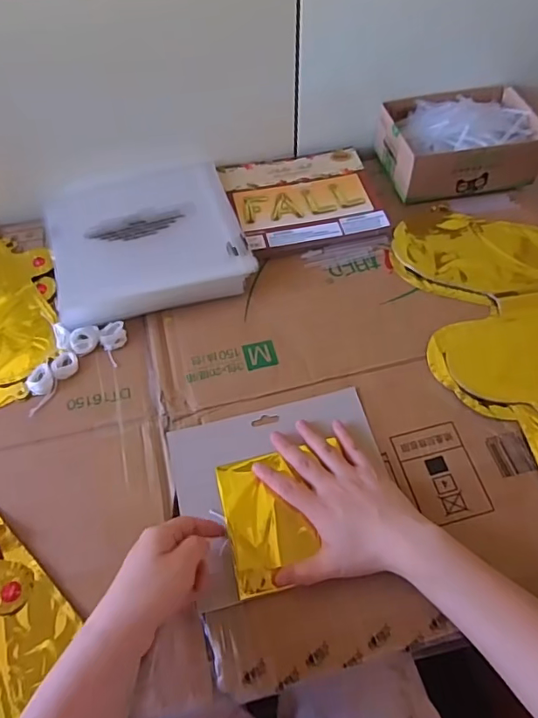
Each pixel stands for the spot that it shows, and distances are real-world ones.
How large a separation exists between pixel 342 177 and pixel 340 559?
0.49 metres

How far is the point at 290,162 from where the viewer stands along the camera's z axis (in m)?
0.72

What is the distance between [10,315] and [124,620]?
368 mm

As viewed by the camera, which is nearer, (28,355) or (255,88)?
(28,355)

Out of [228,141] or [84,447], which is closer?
[84,447]

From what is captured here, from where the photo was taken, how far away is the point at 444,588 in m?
0.40

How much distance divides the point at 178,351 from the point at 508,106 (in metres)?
0.55

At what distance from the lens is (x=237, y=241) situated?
2.015 feet

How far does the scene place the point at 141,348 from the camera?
1.865 ft

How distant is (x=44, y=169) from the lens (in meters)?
0.62

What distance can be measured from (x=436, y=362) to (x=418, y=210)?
234 millimetres

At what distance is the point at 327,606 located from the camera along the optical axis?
43.0 centimetres

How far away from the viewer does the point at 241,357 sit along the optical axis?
21.96 inches

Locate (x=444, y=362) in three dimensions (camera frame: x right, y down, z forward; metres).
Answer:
(0.186, 0.003, 0.549)

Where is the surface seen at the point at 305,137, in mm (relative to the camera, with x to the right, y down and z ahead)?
(50, -308, 722)

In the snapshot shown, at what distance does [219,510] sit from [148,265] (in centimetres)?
29.7

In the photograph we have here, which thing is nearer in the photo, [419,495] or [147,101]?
[419,495]

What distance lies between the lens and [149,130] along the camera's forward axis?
670 mm

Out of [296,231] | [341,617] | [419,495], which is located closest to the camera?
[341,617]

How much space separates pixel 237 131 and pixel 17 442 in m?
0.48

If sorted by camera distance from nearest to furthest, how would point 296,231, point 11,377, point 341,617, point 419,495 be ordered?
point 341,617, point 419,495, point 11,377, point 296,231

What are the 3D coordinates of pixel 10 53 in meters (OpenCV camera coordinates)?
(-0.275, -0.324, 0.552)

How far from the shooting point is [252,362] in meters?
0.55
